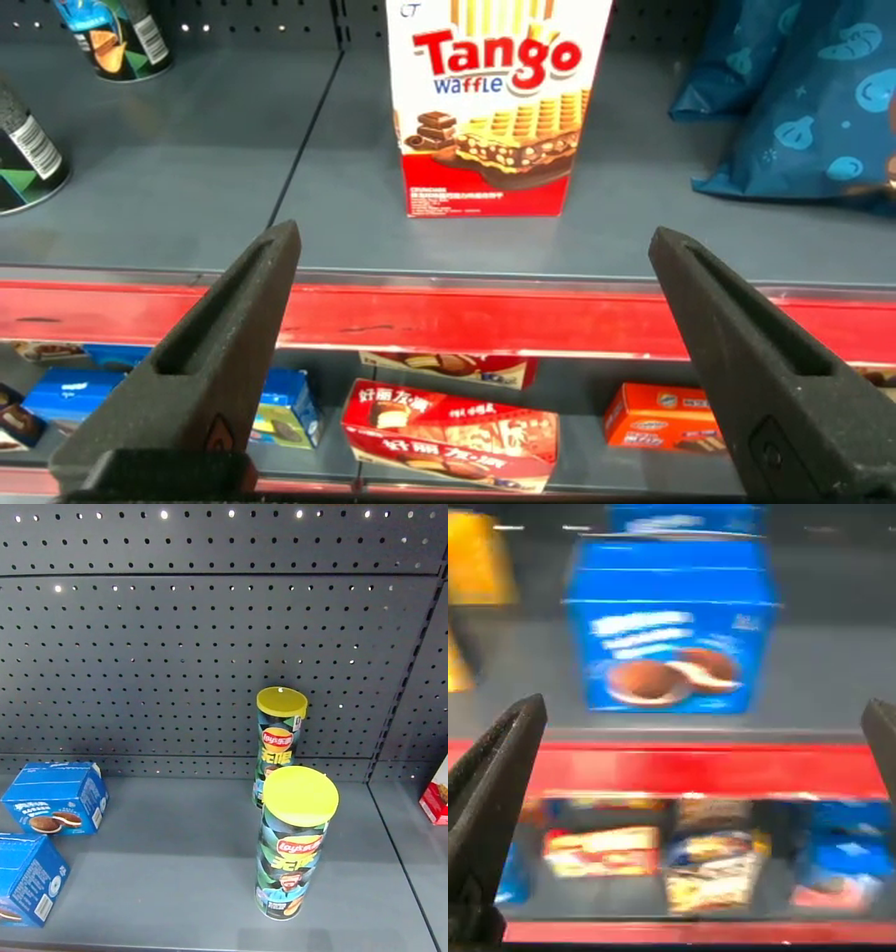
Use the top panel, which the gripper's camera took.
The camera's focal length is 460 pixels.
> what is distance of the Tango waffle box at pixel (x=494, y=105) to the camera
Around 9 in.
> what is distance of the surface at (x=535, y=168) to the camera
Around 10 in.
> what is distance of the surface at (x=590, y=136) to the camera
Around 14 in.
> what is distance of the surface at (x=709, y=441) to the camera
Around 22 in.
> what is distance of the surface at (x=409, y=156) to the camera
Around 10 in.
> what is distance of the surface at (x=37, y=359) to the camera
Around 26 in.
